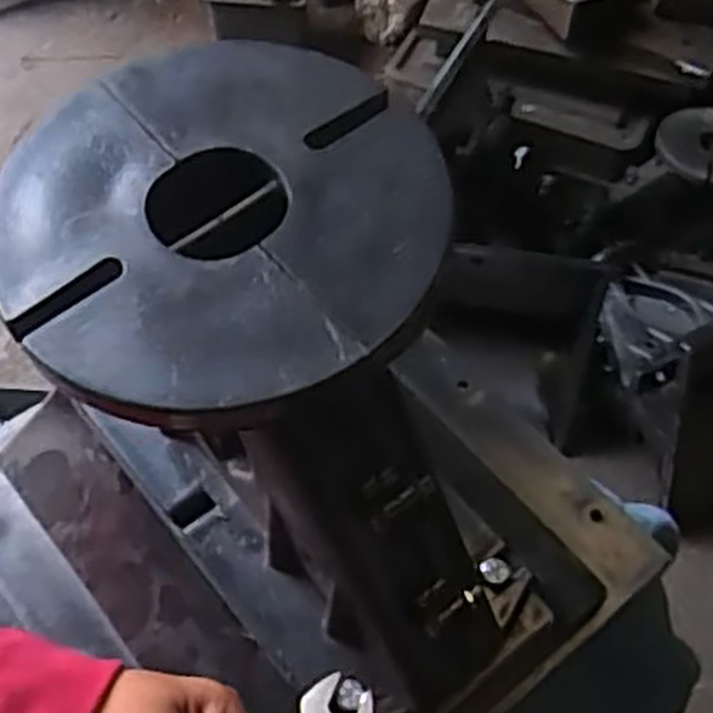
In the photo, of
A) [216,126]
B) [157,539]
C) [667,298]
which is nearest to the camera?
[216,126]

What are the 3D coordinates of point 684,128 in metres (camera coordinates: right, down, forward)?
(0.362, -0.252, 1.095)

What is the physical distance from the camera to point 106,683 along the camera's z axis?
0.990 feet

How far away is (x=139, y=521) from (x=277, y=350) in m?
0.218

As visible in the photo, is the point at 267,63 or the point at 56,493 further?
the point at 56,493

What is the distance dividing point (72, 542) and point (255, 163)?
0.769ft

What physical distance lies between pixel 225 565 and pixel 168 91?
0.169m

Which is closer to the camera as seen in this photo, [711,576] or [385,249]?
[385,249]

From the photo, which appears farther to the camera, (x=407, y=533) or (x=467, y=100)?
(x=467, y=100)

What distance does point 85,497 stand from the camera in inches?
16.80

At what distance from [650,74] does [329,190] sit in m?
1.021

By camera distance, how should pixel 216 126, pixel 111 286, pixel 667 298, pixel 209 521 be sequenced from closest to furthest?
pixel 111 286
pixel 216 126
pixel 209 521
pixel 667 298

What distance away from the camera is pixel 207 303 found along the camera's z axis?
0.765 ft

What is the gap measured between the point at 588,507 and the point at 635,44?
0.905 meters

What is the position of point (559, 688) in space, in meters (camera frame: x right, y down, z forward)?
(0.082, 0.135, 0.392)

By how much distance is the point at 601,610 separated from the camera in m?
0.411

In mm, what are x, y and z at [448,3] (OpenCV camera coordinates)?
(115, -443, 1244)

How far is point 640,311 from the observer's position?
3.443 ft

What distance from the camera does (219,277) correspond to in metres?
0.237

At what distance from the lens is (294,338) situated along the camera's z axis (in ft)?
0.742

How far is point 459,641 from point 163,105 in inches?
7.28

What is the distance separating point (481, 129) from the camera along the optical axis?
1.009 meters

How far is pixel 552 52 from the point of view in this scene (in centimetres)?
118.3
